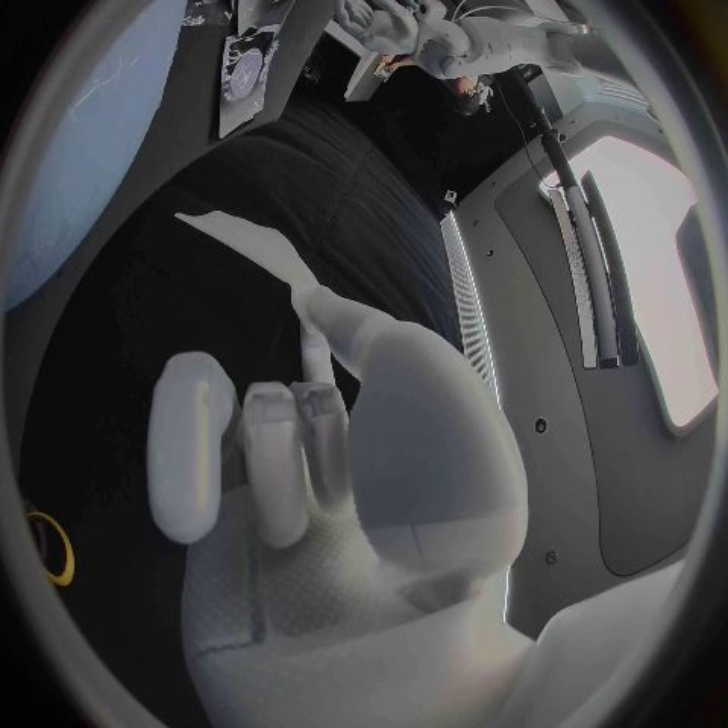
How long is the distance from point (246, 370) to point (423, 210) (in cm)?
248.9

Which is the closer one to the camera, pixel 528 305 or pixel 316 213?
pixel 316 213

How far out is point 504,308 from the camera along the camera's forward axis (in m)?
1.481

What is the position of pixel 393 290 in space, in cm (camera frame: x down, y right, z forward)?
(-36.7, 21.7, 122.8)

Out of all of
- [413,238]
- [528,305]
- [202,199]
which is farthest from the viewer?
[413,238]

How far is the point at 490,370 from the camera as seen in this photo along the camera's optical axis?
57.25 inches

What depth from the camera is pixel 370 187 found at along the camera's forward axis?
142.5 cm

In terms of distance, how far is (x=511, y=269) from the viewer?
4.801ft

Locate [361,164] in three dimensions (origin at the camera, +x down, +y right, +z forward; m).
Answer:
(-1.382, 0.026, 1.448)

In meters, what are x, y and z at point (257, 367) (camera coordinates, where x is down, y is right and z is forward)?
(0.010, -0.328, 0.612)

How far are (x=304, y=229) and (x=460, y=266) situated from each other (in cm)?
183.9

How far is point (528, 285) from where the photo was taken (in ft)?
4.234

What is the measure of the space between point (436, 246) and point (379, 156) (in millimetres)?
1017

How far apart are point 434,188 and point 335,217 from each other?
2.039 metres

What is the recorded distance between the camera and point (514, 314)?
1.376 meters

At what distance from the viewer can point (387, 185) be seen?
1653 millimetres

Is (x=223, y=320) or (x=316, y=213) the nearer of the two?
(x=223, y=320)

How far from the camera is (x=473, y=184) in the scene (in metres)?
2.022

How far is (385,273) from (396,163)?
1.743 meters

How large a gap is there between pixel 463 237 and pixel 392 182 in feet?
3.369

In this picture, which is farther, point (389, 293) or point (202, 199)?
point (389, 293)

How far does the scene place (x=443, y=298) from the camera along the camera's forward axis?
174.8 centimetres

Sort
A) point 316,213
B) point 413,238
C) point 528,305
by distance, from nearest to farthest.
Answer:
point 316,213
point 528,305
point 413,238
